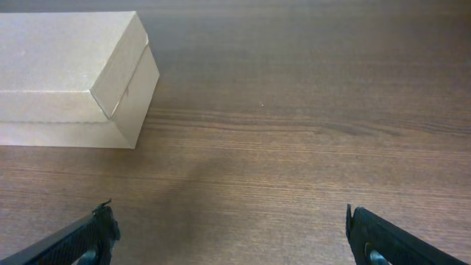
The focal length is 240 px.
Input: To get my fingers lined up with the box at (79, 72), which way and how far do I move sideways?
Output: 5.6 in to the left, more or less.
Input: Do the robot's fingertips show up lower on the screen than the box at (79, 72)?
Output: Yes.
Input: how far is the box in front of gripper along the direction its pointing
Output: Around 5.8 in to go.
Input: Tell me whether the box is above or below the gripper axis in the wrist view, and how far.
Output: Looks like 1.2 in up.
